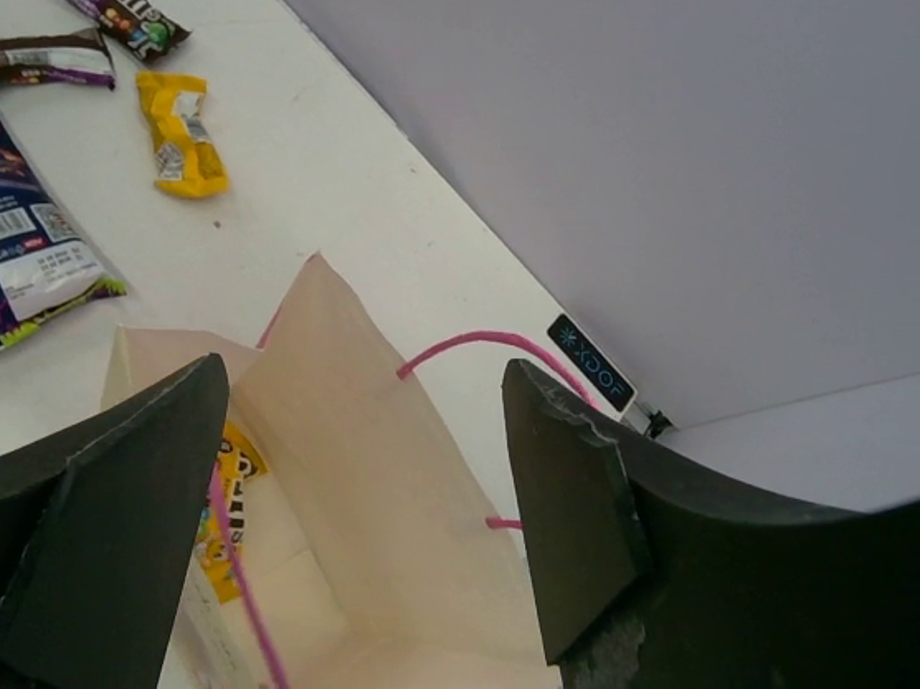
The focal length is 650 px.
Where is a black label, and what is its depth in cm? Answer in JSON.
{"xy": [569, 337], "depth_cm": 65.0}
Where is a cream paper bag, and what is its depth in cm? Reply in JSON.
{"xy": [403, 498], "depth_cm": 33.1}
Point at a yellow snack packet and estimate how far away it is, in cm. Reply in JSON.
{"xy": [238, 458], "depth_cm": 46.7}
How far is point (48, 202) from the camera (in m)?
0.469
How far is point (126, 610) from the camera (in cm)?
9.5
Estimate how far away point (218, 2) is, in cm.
63.6
